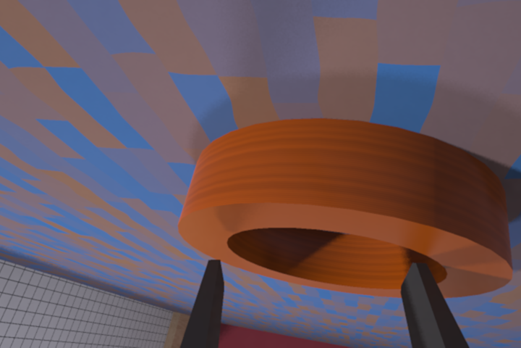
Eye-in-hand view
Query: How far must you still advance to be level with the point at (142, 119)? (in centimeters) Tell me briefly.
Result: Roughly 3.0 centimeters ahead of the tips.
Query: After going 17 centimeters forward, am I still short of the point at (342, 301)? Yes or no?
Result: No.
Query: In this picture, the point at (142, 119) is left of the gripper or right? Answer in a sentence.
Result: I'd say left.
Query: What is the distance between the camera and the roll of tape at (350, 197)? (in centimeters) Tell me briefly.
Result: About 8.3 centimeters.
